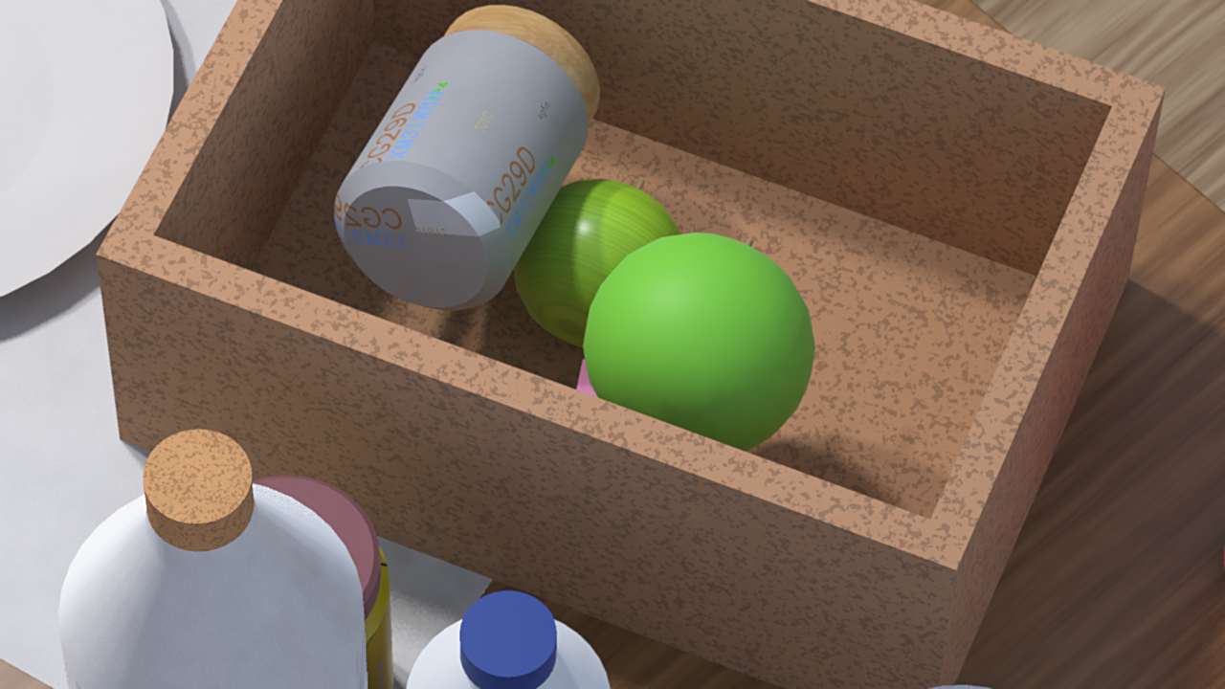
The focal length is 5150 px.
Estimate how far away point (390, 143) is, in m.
1.721
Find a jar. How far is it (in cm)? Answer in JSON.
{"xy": [468, 159], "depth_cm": 171.3}
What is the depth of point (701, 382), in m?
1.678
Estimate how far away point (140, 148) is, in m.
1.827
